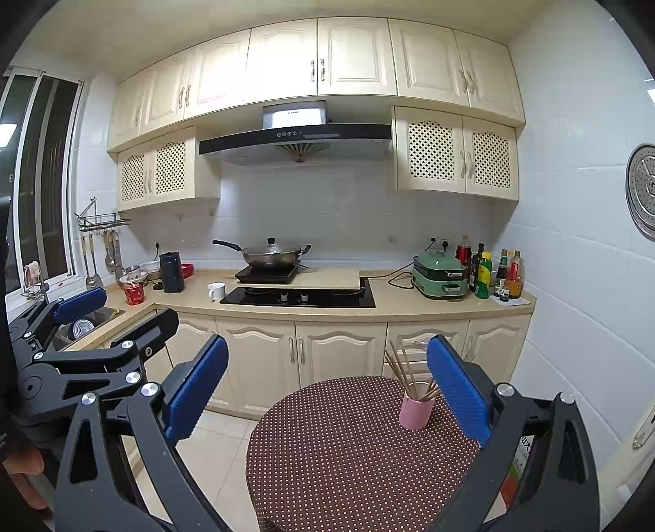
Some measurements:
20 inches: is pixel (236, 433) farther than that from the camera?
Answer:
Yes
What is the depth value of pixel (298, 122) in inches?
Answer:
Around 40.5 inches
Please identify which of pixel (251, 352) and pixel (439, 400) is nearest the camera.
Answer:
Pixel (439, 400)
